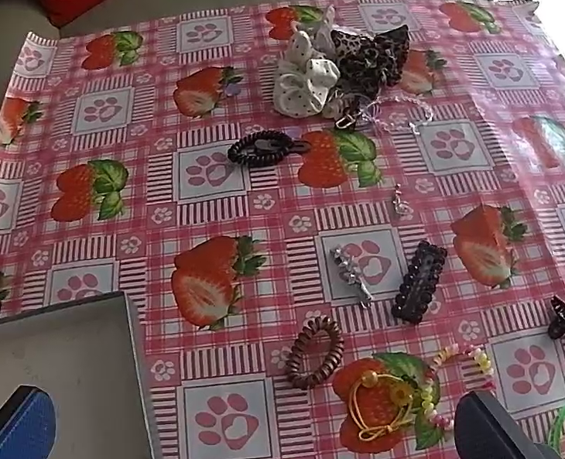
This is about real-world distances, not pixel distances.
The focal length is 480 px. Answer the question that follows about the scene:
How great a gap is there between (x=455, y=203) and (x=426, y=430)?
0.22m

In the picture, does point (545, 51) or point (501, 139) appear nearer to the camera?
point (501, 139)

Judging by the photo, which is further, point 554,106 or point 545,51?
point 545,51

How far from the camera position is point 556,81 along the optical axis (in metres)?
0.54

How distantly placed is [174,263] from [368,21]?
1.398 feet

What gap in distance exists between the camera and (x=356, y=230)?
1.413 feet

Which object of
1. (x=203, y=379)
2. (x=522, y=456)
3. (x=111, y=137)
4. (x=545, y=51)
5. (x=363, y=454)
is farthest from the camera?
(x=545, y=51)

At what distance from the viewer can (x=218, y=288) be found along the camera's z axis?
0.41m

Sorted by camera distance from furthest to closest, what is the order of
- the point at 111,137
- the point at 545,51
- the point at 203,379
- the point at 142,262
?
the point at 545,51, the point at 111,137, the point at 142,262, the point at 203,379

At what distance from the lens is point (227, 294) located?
402mm

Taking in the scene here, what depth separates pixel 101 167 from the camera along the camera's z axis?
483mm

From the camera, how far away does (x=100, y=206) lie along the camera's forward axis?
17.95 inches

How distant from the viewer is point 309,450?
33.1 centimetres

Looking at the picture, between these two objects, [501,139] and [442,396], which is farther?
[501,139]

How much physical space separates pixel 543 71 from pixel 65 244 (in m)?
0.62

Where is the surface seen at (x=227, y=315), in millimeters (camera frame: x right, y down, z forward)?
(-45, 71, 391)

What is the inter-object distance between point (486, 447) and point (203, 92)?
0.51 meters

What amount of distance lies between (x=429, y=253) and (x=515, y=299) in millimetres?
90

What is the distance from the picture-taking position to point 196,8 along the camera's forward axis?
792 millimetres

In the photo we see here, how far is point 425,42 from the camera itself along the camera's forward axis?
579 mm

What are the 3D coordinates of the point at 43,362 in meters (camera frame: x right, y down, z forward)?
(-0.206, 0.114, 0.364)

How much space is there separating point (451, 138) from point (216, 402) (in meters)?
0.35

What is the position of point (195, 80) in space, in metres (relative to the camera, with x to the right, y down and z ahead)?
(-0.103, -0.182, 0.552)
